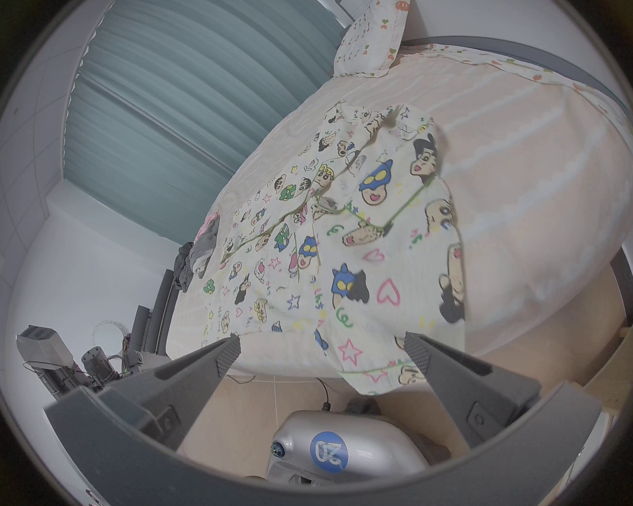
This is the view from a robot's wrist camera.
[INFO] pixel [251, 98] depth value: 113 centimeters
[INFO] lens-to-pixel [349, 308] distance: 17 centimeters
[INFO] pixel [344, 116] camera range: 34 centimeters
[INFO] measured depth of pixel [192, 175]: 155 centimeters
[INFO] 3D dist pixel [251, 98] to pixel [344, 116]: 142 centimeters
[INFO] pixel [237, 182] camera range: 105 centimeters
